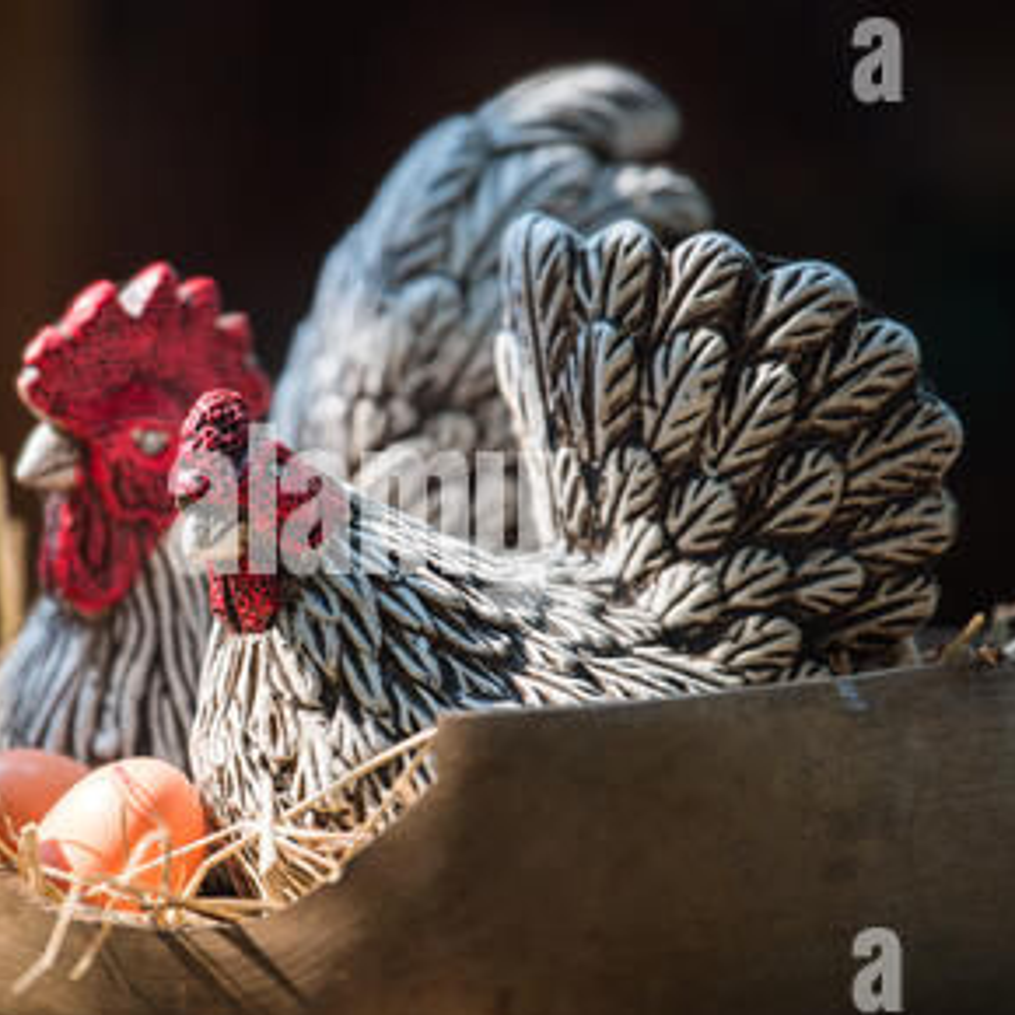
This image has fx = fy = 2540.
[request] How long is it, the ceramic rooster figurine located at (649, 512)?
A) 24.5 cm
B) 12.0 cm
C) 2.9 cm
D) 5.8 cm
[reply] A)
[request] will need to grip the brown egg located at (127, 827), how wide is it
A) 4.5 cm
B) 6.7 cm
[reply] A)
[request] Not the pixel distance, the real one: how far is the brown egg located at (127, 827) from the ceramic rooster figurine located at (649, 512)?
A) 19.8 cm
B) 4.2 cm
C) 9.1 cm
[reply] A)
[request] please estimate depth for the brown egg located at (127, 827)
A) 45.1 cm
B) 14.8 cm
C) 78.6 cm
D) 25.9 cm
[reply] C)
